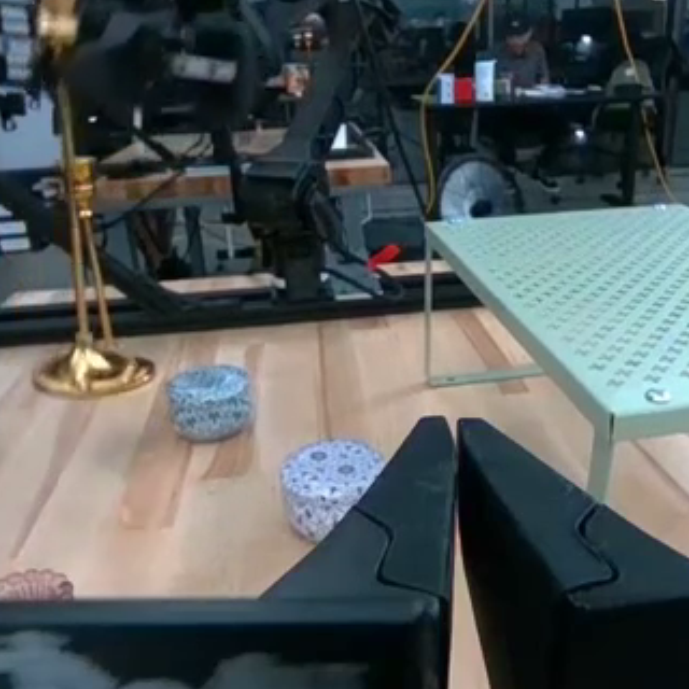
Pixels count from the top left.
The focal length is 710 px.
### In the real world, how wide is the blue patterned holder near (209,390)?
~5.7 cm

### Camera-to-blue patterned holder near (209,390) range?
~51.1 cm

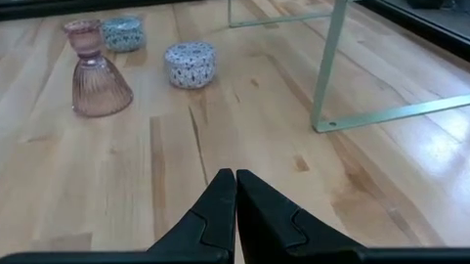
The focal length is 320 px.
### In the real world, how wide is the round purple-patterned candle stick holder near (189,56)?
~5.8 cm

### Camera-to-round purple-patterned candle stick holder near (189,56) range?
~36.3 cm

